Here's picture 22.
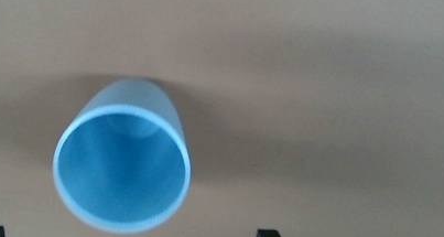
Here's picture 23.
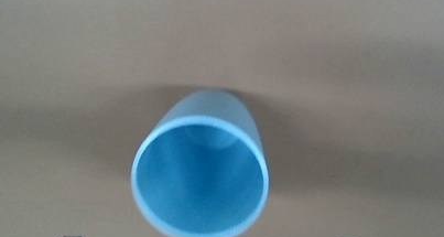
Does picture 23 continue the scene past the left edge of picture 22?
Yes
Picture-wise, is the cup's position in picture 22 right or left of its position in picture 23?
Left
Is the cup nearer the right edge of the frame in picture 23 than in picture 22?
Yes
